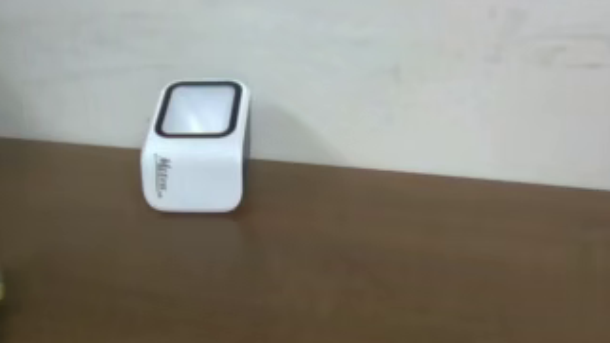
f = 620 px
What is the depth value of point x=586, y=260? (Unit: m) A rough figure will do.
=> Around 0.48 m.
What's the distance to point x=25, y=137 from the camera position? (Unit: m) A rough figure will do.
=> Looks like 0.72 m.
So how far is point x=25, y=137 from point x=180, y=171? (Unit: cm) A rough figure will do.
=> Looks like 29 cm.
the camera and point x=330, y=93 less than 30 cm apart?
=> no
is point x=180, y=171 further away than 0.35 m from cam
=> yes
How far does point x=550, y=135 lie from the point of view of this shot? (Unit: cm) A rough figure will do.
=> About 58 cm from the camera.
